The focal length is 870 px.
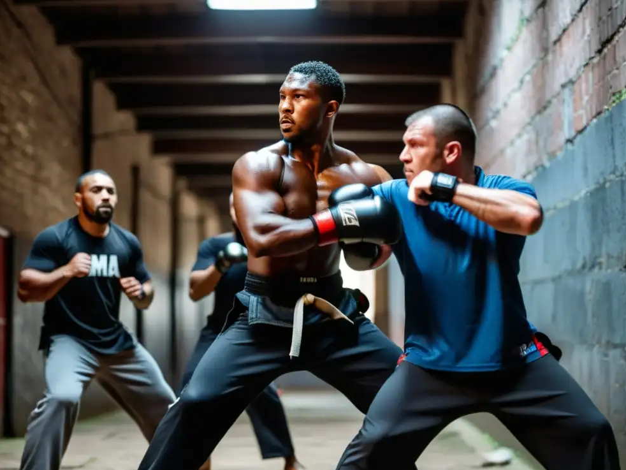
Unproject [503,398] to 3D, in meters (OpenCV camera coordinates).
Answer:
(0.54, 0.46, 2.47)

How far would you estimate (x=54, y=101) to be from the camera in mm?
8210

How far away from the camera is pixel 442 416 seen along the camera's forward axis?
250 centimetres

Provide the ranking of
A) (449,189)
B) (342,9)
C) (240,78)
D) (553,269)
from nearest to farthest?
(449,189) < (553,269) < (342,9) < (240,78)

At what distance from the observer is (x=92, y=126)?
374 inches

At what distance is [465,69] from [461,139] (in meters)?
5.44

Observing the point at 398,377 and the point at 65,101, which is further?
the point at 65,101

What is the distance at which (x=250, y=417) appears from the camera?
520cm

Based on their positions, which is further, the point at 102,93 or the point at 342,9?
the point at 102,93

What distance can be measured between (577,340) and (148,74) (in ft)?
19.8

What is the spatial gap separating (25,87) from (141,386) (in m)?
4.06

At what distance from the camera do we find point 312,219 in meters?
2.72

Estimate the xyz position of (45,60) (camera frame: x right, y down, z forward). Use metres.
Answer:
(-2.42, -1.58, 7.92)

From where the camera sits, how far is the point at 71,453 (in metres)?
6.11

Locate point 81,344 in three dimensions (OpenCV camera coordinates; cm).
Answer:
(-113, 53, 425)

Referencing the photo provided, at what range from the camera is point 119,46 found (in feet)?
29.0

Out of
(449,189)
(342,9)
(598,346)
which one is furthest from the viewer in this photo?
(342,9)

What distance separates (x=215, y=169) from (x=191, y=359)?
10276 mm

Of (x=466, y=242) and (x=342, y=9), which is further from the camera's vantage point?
(x=342, y=9)

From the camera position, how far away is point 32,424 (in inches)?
149

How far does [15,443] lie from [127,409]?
2661mm

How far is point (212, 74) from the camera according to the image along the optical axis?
29.4ft

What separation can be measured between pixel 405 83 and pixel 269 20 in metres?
2.76
